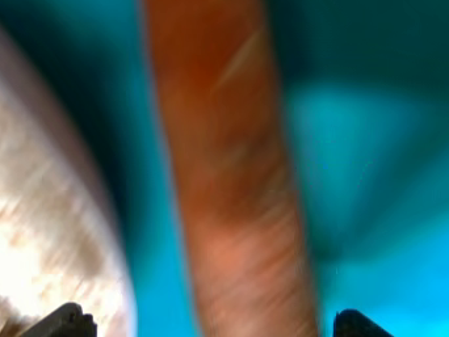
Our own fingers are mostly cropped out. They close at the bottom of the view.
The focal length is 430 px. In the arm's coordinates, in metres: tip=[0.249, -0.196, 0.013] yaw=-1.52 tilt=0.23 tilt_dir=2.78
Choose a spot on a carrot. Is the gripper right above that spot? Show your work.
Carrot: at (217, 81)
Where the gripper would land: (216, 253)
Error right in the image ≈ 0.001 m
Error up in the image ≈ 0.054 m
Image right, in the arm's axes = (cos(yaw), sin(yaw)) = (cos(-1.52), sin(-1.52)) = (0.051, -0.999)
Image up, in the arm's axes = (-sin(yaw), cos(yaw)) = (0.999, 0.051)
Move = error right × image right + error up × image up = 0.001 × (0.051, -0.999) + 0.054 × (0.999, 0.051) = (0.054, 0.002) m
Goal = tip + move = (0.249, -0.196) + (0.054, 0.002) = (0.303, -0.194) m
Distance to move = √(0.054² + 0.002²) = 0.054 m
Lined up (within 0.02 m)? 0.054 ≥ 0.02, so no
